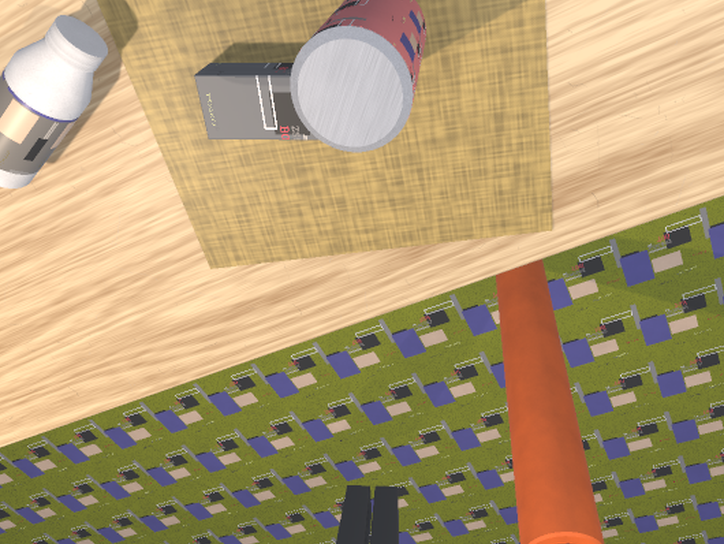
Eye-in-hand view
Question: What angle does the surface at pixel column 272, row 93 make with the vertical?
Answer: 90 degrees

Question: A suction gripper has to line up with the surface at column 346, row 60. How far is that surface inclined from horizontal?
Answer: 0 degrees

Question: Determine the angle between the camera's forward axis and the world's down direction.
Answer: 33 degrees

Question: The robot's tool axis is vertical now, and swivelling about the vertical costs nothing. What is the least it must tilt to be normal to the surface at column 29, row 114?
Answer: 14 degrees

